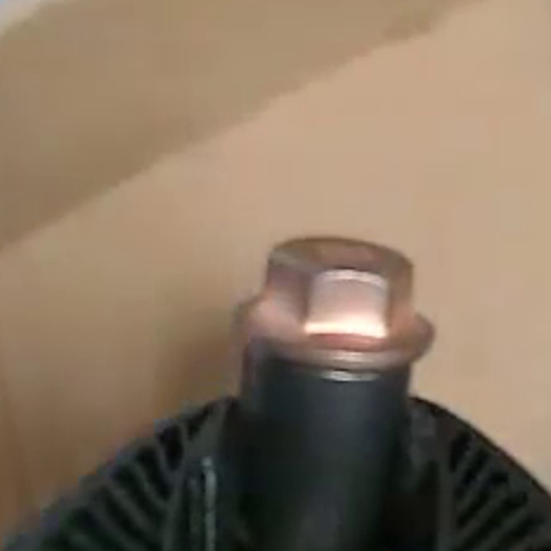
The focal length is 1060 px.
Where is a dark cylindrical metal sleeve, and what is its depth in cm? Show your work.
Position in the image: (313, 431)
Opposite edges: (239, 507), (385, 526)
Size in the image = sqrt((385 - 239)**2 + (526 - 507)**2) = 147 px
Real size ~ 1.6 cm
Distance from the camera = focal length * real size / size in the image = 1060 * 1.6 / 147 = 11.5 cm
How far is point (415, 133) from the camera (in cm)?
18.4
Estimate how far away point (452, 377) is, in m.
0.169
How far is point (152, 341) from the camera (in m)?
0.191
